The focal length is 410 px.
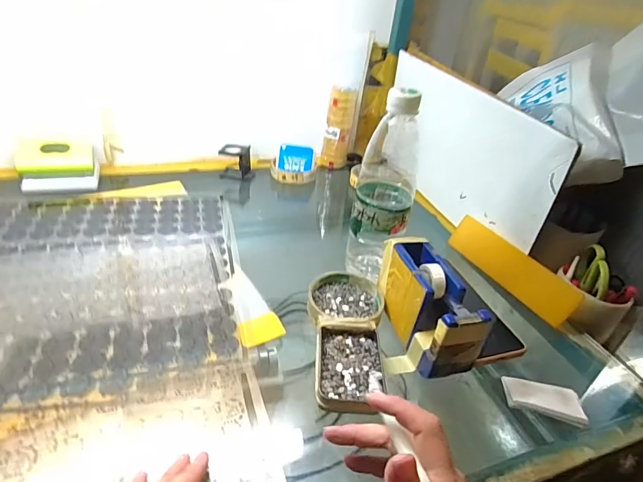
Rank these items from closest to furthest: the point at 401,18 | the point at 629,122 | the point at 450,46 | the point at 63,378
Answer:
the point at 63,378
the point at 629,122
the point at 401,18
the point at 450,46

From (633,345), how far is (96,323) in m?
0.558

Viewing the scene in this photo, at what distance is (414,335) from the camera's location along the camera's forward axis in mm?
402

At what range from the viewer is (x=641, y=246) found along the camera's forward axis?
0.505 meters

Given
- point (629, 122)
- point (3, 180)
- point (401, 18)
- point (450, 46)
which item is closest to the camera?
point (629, 122)

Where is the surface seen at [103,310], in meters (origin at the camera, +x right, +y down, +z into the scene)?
(-0.224, 0.072, 0.420)

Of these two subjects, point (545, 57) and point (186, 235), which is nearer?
point (186, 235)

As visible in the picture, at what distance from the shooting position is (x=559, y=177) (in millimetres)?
466

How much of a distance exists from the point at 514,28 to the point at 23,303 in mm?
835

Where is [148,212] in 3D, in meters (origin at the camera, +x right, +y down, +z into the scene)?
(-0.250, -0.041, 0.588)

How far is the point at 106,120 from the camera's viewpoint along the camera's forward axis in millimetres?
674

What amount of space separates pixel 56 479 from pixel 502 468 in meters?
0.340

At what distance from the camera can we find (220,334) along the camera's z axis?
410mm

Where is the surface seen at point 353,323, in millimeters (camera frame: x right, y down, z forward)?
(32, 84, 417)

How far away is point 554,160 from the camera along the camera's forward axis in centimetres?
46.7

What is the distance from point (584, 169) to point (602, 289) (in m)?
0.146

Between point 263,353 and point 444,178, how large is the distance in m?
0.401

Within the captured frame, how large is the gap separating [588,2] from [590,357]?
0.492 metres

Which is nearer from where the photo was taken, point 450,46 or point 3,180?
point 3,180

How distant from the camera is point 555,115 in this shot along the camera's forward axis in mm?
529

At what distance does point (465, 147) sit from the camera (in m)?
0.621

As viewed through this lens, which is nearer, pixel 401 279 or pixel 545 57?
pixel 401 279

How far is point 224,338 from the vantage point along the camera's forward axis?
406 mm
